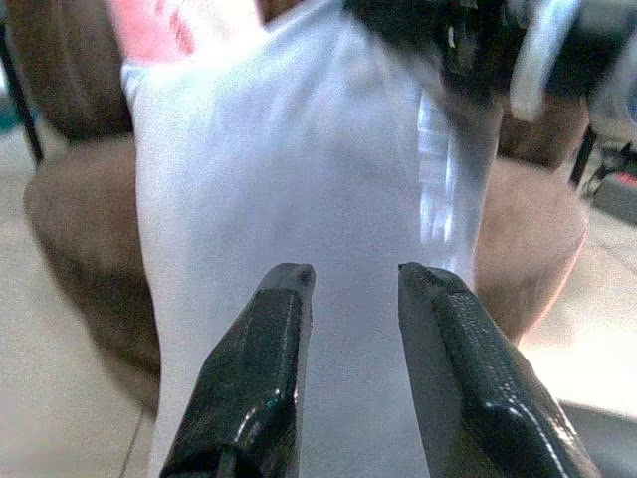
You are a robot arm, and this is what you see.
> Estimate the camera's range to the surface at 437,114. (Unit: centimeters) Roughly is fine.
approximately 22 centimeters
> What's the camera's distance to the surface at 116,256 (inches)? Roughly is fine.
approximately 16 inches
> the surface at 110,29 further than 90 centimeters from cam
no
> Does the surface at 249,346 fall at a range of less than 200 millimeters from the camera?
yes
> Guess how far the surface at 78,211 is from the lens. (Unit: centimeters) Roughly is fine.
approximately 42 centimeters
